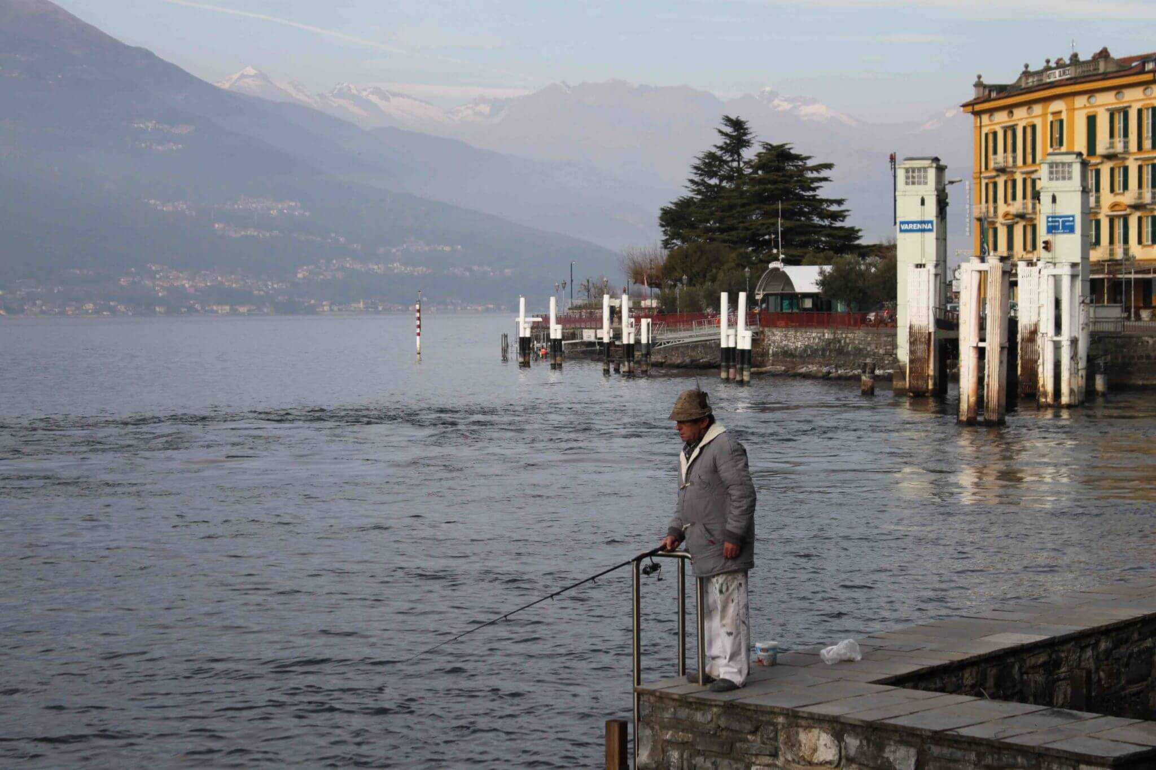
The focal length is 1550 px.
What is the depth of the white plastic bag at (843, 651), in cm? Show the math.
Endpoints: (819, 654), (861, 649)
Actual span ≈ 29.1 cm
Span in the image = √((861 − 819)² + (654 − 649)²) = 42 px
Distance from the camera = focal length × actual span ÷ span in the image = 1550 × 29.1 ÷ 42 = 1073.9 cm
